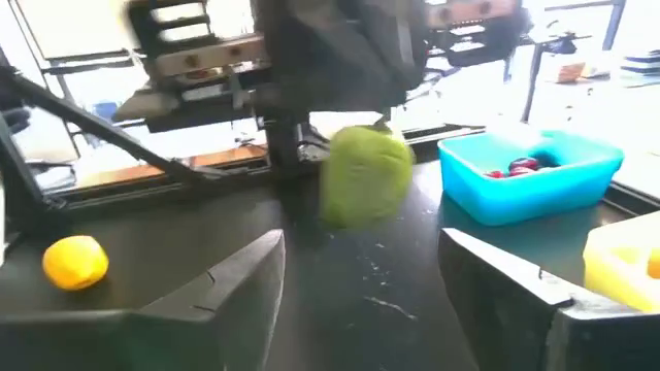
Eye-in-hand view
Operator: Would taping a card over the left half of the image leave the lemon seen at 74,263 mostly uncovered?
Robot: No.
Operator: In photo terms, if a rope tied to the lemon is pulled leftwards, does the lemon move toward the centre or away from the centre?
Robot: Away from the centre.
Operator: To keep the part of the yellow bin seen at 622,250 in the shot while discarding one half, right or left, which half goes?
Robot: Left.
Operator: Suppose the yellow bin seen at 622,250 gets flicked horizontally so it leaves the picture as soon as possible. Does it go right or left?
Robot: Right.
